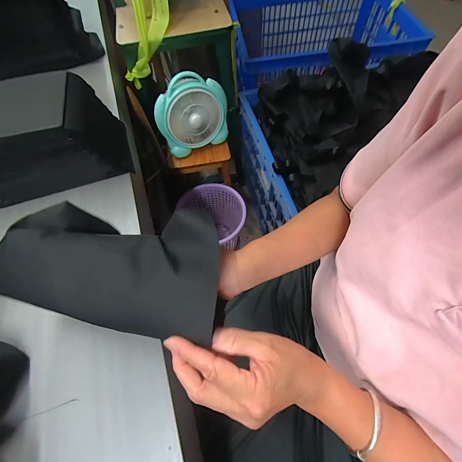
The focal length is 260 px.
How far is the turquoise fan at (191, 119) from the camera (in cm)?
87.3
